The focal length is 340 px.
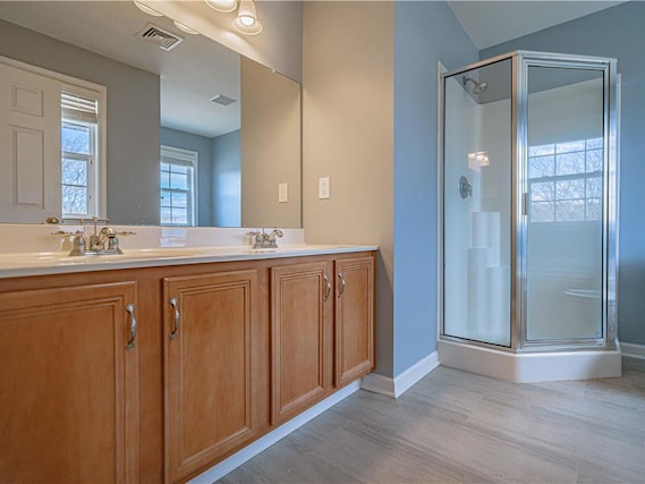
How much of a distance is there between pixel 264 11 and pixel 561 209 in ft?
7.88

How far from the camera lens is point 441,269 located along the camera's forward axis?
2400mm

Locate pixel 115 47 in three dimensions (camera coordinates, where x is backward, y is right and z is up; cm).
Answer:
(-145, -86, 81)

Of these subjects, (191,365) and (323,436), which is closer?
(191,365)

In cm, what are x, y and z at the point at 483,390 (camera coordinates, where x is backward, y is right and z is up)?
(-194, 95, -87)

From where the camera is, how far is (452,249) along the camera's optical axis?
8.17ft

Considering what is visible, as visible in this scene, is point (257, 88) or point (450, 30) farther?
point (450, 30)

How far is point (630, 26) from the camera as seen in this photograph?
2387 millimetres

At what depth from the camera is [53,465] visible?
2.76 feet

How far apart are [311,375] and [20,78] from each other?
1.58 m

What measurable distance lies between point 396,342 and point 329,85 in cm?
161

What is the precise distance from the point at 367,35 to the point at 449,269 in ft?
5.36

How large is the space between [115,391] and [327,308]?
0.91 meters

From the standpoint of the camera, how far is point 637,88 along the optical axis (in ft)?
7.68

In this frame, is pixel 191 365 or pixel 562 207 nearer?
pixel 191 365

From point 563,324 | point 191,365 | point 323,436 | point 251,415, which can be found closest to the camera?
point 191,365

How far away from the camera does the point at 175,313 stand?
1050 millimetres

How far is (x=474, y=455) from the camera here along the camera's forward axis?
4.46ft

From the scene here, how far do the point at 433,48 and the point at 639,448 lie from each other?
2.45m

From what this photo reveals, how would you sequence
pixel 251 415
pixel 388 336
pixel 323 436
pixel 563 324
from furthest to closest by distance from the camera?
pixel 563 324, pixel 388 336, pixel 323 436, pixel 251 415

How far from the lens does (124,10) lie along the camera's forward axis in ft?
4.80

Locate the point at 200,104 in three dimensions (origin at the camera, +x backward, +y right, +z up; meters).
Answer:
(-1.77, -0.63, 0.71)

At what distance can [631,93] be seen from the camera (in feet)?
7.74
